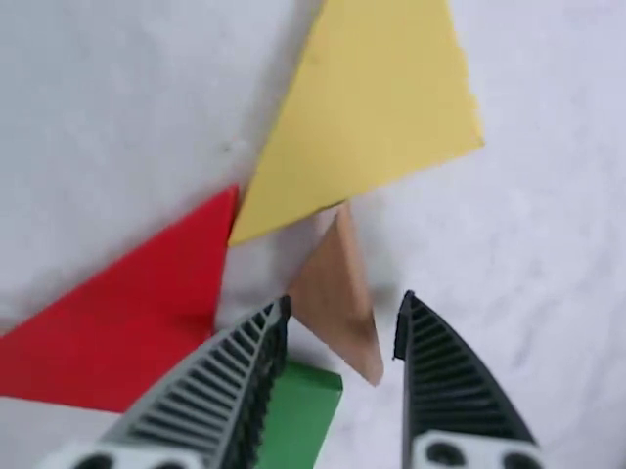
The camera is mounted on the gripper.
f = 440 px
Say the depth of the surface at x=169, y=249. Give it in inches. 4.1
i need the depth for the red triangle located at x=117, y=321
Give it in inches. 4.3
How far apart are the yellow triangle located at x=381, y=106 and the small wood-coloured triangle located at x=338, y=284 in real space, point to point in inches? 1.7
